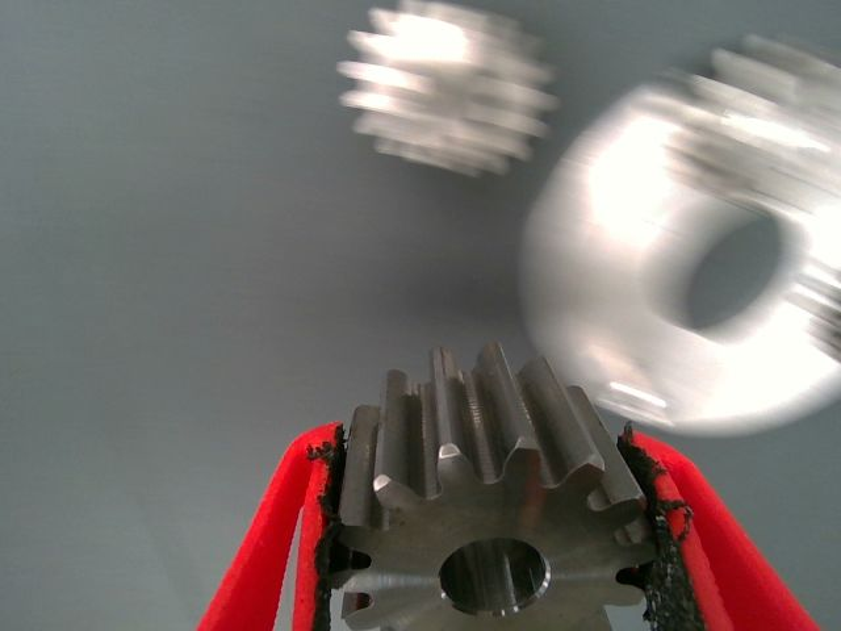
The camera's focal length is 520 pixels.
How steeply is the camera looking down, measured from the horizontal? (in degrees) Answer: 64
